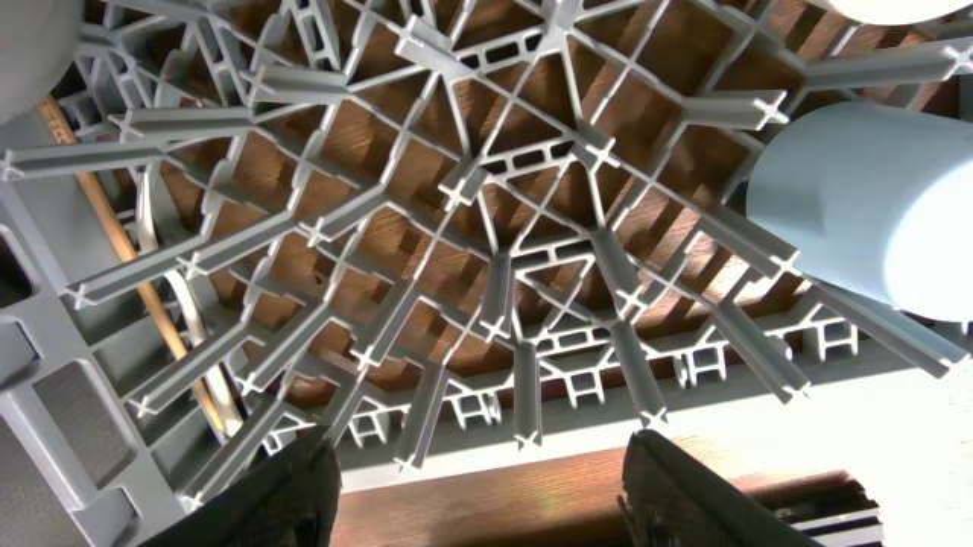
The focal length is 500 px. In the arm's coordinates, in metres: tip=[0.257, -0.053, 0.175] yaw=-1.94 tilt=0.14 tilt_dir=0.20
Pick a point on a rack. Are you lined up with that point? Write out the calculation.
Rack: at (502, 274)
Going straight down, the gripper lands at: (508, 242)
Offset right in the image ≈ -0.002 m
Offset up in the image ≈ -0.009 m
Image right, in the arm's axes = (cos(yaw), sin(yaw)) = (cos(-1.94), sin(-1.94)) = (-0.361, -0.933)
Image up, in the arm's axes = (-sin(yaw), cos(yaw)) = (0.933, -0.361)
Move = offset right · image right + offset up · image up = -0.002 · (-0.361, -0.933) + (-0.009) · (0.933, -0.361) = (-0.008, 0.005) m
Goal = tip + move = (0.257, -0.053) + (-0.008, 0.005) = (0.249, -0.048) m
Length of the move = √((-0.008)² + 0.005²) = 0.009 m
Lined up (within 0.02 m)? 0.009 < 0.02, so yes
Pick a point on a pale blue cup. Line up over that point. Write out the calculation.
Pale blue cup: at (867, 199)
Going straight down, the gripper lands at: (508, 242)
Offset right in the image ≈ 0.118 m
Offset up in the image ≈ 0.037 m
Image right, in the arm's axes = (cos(yaw), sin(yaw)) = (cos(-1.94), sin(-1.94)) = (-0.361, -0.933)
Image up, in the arm's axes = (-sin(yaw), cos(yaw)) = (0.933, -0.361)
Move = offset right · image right + offset up · image up = 0.118 · (-0.361, -0.933) + 0.037 · (0.933, -0.361) = (-0.008, -0.123) m
Goal = tip + move = (0.257, -0.053) + (-0.008, -0.123) = (0.249, -0.176) m
Length of the move = √((-0.008)² + (-0.123)²) = 0.123 m
Lined up before the move (within 0.02 m)? 0.123 ≥ 0.02, so no
